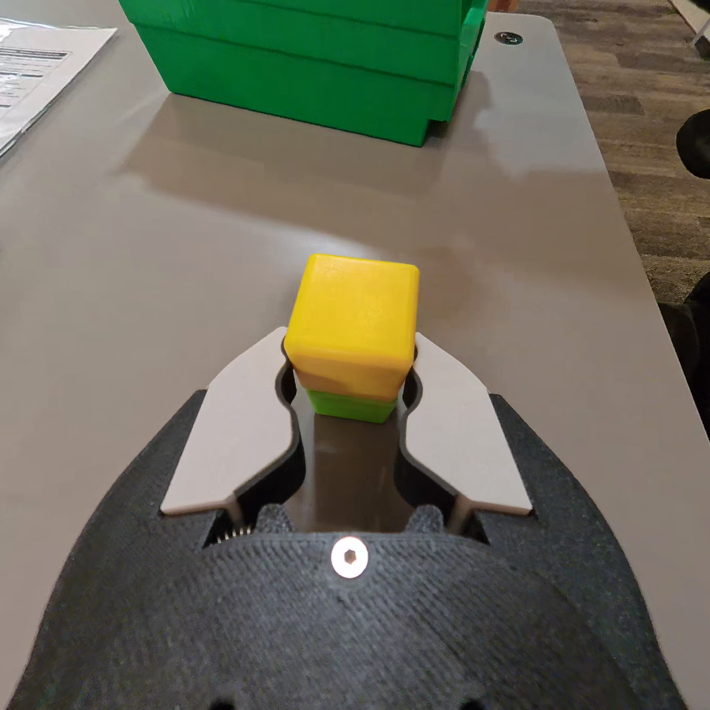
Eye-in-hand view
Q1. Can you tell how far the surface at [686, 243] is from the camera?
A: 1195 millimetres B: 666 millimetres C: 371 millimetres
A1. A

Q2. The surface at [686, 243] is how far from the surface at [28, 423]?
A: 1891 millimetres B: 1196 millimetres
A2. A

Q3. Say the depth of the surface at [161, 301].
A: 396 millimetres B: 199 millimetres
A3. B

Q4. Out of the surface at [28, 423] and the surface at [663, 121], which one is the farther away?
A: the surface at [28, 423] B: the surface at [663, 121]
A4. B

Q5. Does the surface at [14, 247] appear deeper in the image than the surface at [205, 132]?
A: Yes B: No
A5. B

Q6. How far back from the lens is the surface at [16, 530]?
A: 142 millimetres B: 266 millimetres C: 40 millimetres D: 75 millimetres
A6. A

